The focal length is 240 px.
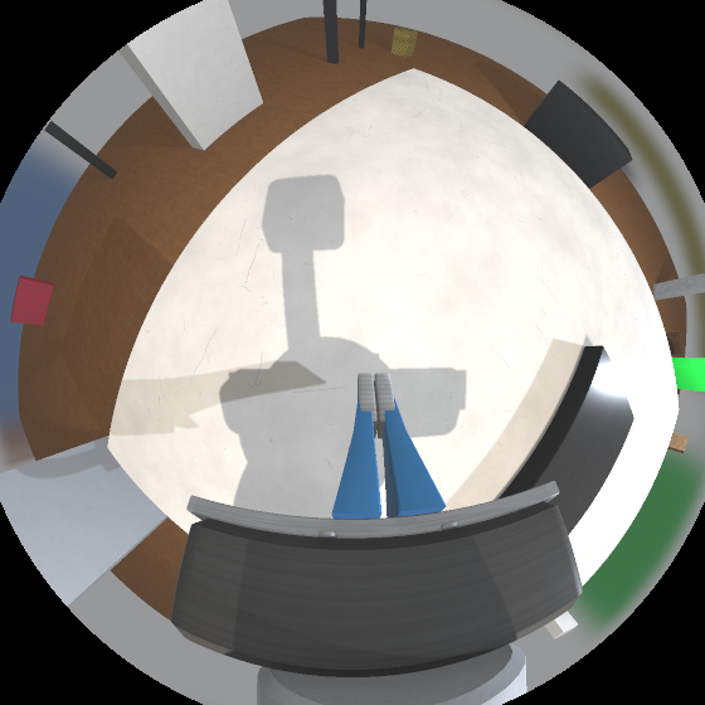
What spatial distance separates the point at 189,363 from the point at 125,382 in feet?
0.268

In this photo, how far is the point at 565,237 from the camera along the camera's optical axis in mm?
135

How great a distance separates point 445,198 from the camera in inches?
5.27

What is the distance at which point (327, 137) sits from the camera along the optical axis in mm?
133

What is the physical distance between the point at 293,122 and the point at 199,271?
1.618m

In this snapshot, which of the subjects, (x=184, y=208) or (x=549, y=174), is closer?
(x=549, y=174)

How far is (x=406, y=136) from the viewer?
0.133 m

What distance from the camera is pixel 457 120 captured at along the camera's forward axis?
0.439ft

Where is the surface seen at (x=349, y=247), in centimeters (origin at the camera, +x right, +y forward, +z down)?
(-0.2, 13.3, -6.3)

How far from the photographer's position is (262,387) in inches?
5.25

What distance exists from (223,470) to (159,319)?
117mm

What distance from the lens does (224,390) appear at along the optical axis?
133 millimetres

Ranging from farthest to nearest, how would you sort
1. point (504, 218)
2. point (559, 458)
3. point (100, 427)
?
point (100, 427) > point (504, 218) > point (559, 458)

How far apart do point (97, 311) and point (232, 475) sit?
1904 mm

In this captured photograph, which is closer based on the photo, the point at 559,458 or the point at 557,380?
the point at 559,458

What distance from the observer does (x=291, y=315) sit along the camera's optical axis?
13.3 centimetres

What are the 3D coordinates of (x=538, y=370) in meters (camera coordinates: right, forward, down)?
(0.134, 0.135, 0.013)
